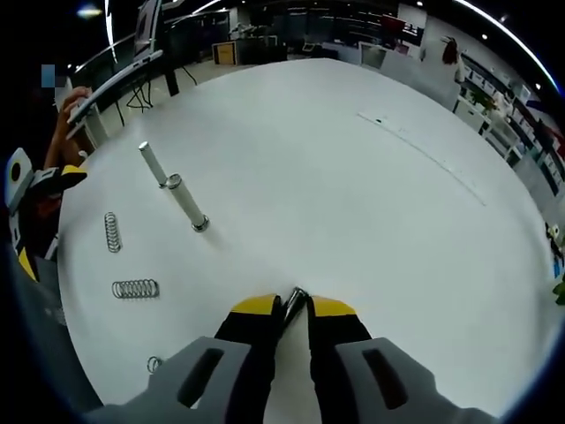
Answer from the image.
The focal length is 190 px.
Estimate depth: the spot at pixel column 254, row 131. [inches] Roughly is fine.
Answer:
approx. 9 inches
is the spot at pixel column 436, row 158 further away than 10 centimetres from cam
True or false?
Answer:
true
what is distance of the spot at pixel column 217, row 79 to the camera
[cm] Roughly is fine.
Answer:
approx. 42 centimetres
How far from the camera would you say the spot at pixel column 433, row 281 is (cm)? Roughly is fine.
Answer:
approx. 13 centimetres
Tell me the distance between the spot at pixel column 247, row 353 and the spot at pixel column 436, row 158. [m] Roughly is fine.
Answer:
approx. 0.36 metres
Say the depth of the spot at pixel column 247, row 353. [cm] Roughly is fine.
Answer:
approx. 5 centimetres
